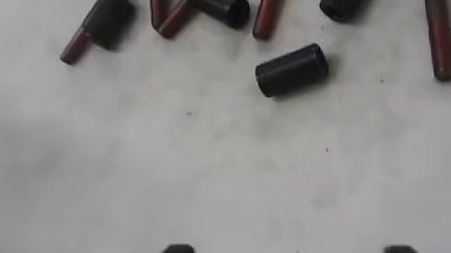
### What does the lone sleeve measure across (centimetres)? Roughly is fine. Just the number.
2

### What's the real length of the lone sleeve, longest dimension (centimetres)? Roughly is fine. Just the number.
4

